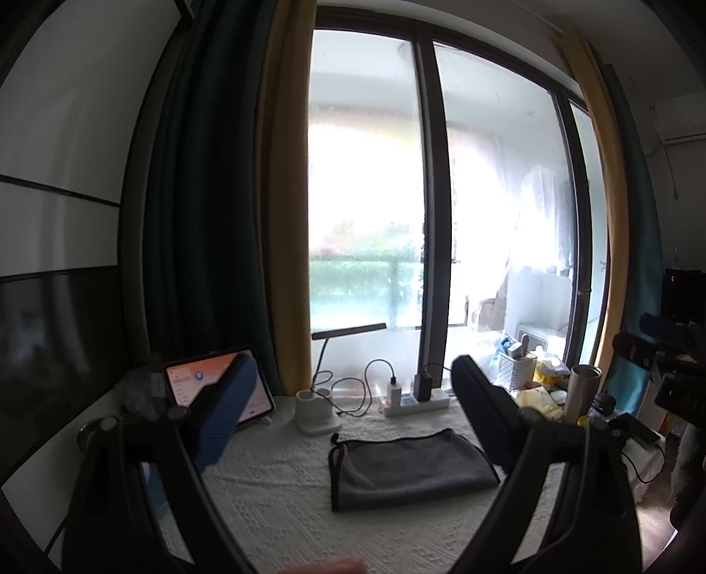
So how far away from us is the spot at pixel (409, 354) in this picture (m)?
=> 0.875 metres
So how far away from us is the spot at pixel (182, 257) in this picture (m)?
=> 0.563 metres
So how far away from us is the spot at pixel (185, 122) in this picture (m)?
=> 0.487 metres
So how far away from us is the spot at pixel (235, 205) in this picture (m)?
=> 0.541 metres
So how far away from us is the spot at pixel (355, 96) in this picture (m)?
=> 0.742 metres
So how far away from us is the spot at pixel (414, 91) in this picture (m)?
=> 0.774 metres
